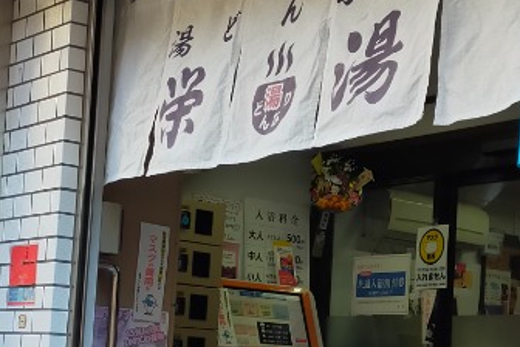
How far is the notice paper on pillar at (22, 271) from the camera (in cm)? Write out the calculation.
Edge pixels: (24, 243), (20, 307)
Real size ≈ 24.7 cm
Size in pixels = √((24 − 20)² + (307 − 243)²) = 64 px
Focal length ≈ 1130 px
Distance = focal length × real size ÷ size in pixels = 1130 × 24.7 ÷ 64 = 436.1 cm
